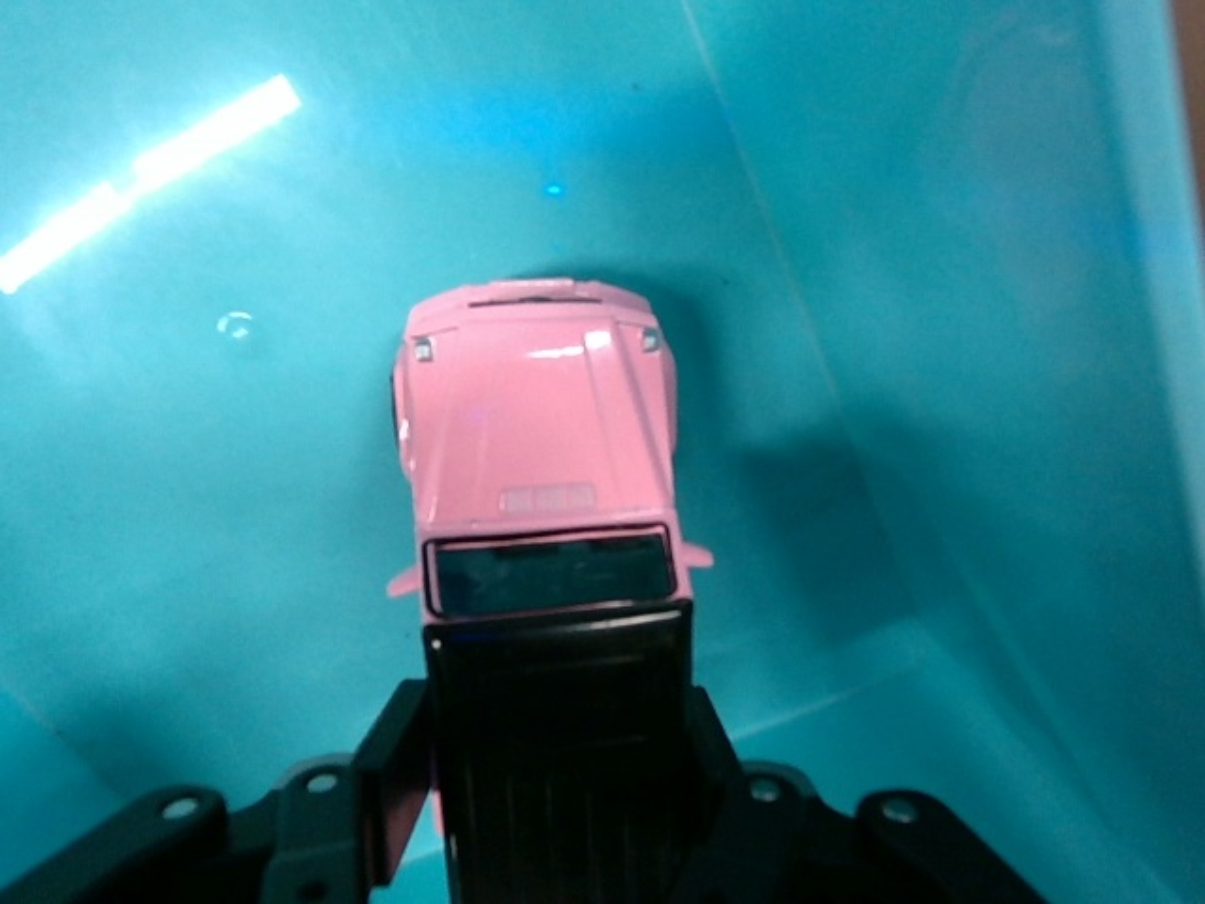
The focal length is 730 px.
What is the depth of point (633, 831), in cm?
14.1
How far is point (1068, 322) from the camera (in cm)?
9.3
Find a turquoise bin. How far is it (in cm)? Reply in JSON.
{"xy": [906, 230], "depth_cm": 11.5}
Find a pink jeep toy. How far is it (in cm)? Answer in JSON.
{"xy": [533, 385], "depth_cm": 13.9}
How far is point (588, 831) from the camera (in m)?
0.139
